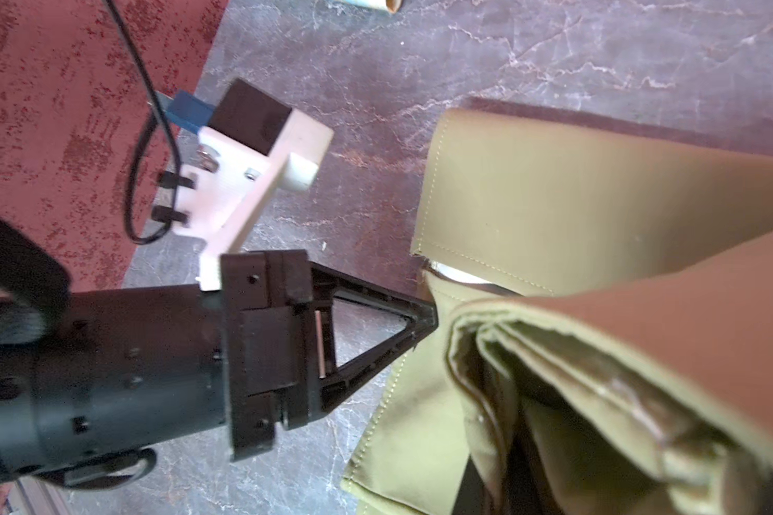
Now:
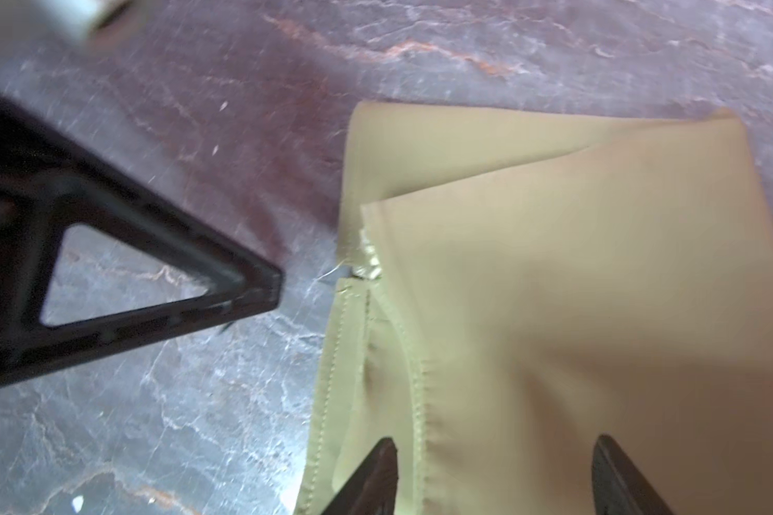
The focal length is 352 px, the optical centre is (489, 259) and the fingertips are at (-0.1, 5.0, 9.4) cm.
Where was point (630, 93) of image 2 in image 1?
[702, 123]
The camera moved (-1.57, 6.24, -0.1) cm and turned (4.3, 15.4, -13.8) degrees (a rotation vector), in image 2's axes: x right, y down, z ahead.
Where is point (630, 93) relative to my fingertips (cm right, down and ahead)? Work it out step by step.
Match in image 1: (702, 123)
Lens distortion: small
Without the rotation = (702, 123) rotated by (-4.3, -15.4, 13.8) degrees = (605, 203)
Shift in y = 203 - 93 = 110 px
Pixels from centre = 203 - 259 = -56 px
Depth = (focal length * move down - pixels from centre * move ahead) / shift = (352 * 6.24 - (-56) * (-0.1)) / 110 = (2196.48 - 5.6) / 110 = 2190.88 / 110 = 19.9 cm
Right of the camera ~ 8.0 cm
Down from the camera ~ -8.8 cm
From the fingertips = (right, down, depth) - fingertips = (8.0, -8.8, 19.9) - (-0.1, 5.0, 9.4) = (8.1, -13.8, 10.5) cm
Between the fingers? no
